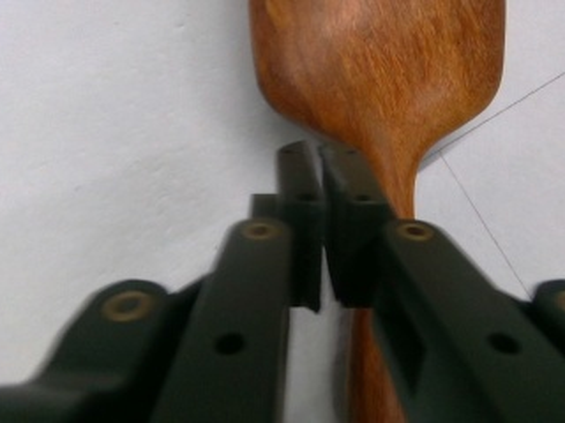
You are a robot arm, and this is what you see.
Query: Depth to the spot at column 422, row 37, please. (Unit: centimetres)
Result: ~10.4 centimetres.
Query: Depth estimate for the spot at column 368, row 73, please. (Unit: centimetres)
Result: ~10.4 centimetres.
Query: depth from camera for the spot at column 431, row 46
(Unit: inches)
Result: ~4.1 inches.
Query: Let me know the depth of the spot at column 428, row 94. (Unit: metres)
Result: ~0.106 metres.
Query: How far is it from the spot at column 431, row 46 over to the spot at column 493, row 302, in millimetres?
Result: ~75 millimetres.
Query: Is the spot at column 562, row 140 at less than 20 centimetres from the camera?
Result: Yep.
